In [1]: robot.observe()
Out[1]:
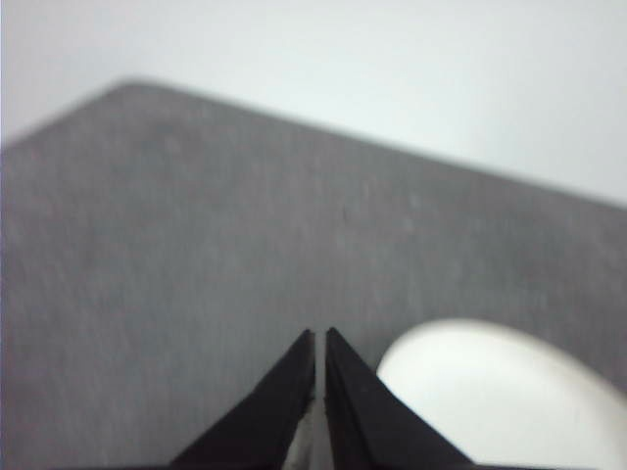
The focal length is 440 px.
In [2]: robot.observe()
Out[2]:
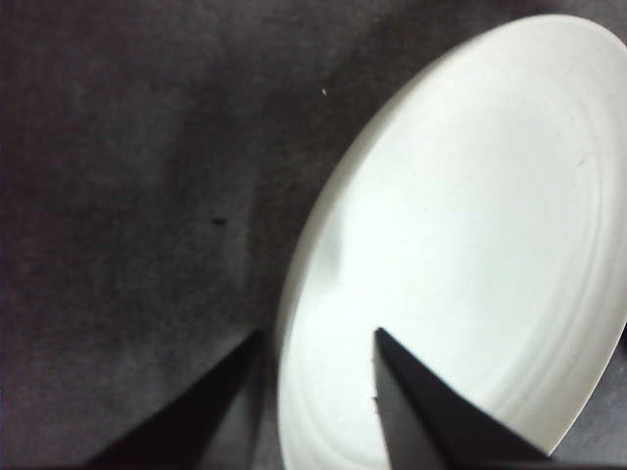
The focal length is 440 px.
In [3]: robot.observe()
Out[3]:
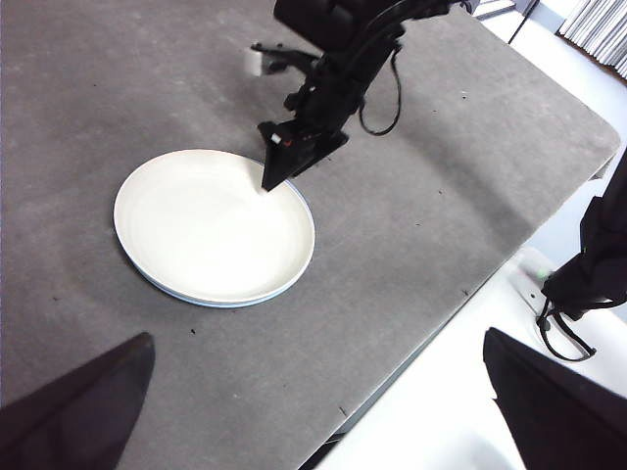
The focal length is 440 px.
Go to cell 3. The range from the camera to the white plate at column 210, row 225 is 49 centimeters.
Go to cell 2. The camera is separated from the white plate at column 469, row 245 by 17 centimeters.
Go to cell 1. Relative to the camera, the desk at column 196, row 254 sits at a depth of 37 centimeters.
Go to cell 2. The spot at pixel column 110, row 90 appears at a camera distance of 10 centimeters.
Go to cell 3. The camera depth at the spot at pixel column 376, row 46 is 41 centimeters.
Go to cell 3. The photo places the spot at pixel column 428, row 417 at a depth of 44 centimeters.
